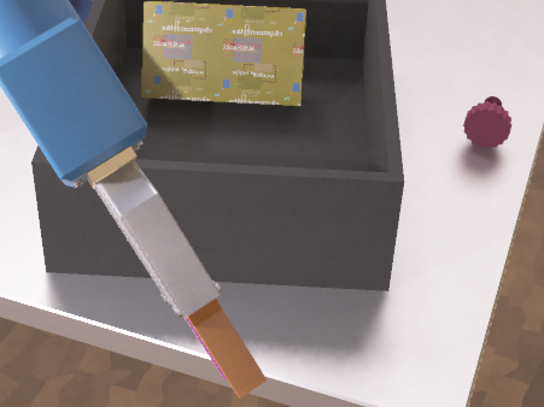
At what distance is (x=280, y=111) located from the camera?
110.5 centimetres

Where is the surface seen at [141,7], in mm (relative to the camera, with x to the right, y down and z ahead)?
(-149, -224, 1165)

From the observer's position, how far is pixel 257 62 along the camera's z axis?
3.462 feet

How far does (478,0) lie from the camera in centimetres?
133.2

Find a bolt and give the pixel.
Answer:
[487,123]

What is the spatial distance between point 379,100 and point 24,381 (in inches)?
37.95

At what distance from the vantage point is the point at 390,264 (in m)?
0.875

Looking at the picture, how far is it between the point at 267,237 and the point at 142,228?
431 millimetres

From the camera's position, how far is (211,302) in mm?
459

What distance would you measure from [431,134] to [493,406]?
73.7 centimetres

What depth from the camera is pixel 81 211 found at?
0.852 meters

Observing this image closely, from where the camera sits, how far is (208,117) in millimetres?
1091

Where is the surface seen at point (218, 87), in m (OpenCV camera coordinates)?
(-0.055, -0.121, 1.061)

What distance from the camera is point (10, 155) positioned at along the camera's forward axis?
1029 millimetres

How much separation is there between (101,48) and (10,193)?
0.580ft

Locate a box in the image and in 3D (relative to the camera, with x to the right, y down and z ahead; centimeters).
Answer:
[223,53], at (-5.0, -15.5, 105.4)
